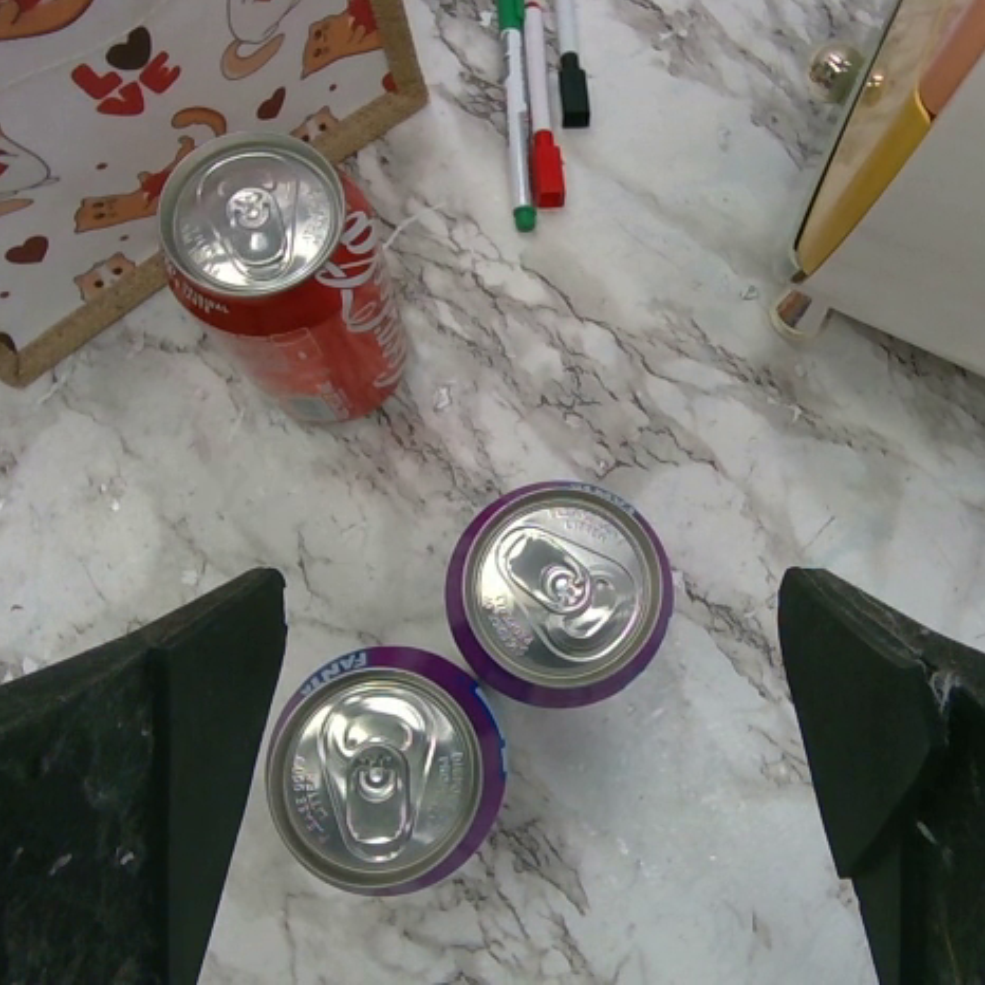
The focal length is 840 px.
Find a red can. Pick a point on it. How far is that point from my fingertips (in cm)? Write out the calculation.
Where the fingertips would meet: pixel (532, 583), depth ~ 14.9 cm
Red can: pixel (267, 233), depth ~ 24.1 cm
Ahead = object depth - fingertip depth = 24.1 - 14.9 = 9.2 cm
Right of the fingertips ~ -8.2 cm
Down from the fingertips ~ -9.0 cm
Total distance = sqrt(ahead**2 + right**2 + down**2) = sqrt(9.2**2 + (-8.2)**2 + (-9.0)**2) = 15.3 cm
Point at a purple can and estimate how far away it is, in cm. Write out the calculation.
Pixel: (559, 588)
Edges: (447, 595), (673, 595)
Span in pixels = 673 - 447 = 226 px
Actual span ~ 6.2 cm
Distance from the camera = focal length * actual span / span in pixels = 840 * 6.2 / 226 = 23.0 cm
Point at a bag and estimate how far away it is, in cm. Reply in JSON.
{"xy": [51, 96], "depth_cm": 24.9}
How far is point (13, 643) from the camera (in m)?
0.319
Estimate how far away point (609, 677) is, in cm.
22.2
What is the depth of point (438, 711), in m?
0.217
